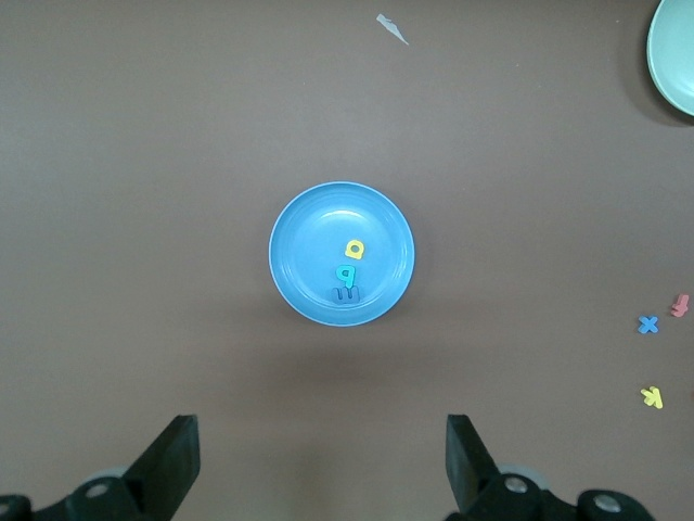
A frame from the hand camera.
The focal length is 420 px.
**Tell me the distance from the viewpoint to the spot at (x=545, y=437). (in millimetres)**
around 627 mm

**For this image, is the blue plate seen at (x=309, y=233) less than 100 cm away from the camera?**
yes

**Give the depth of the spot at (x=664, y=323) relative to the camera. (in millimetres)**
around 600 mm

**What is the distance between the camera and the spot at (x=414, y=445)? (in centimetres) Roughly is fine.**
around 63 cm

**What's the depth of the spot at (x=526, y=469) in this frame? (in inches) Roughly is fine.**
around 25 in

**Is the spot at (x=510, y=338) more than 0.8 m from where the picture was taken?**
no

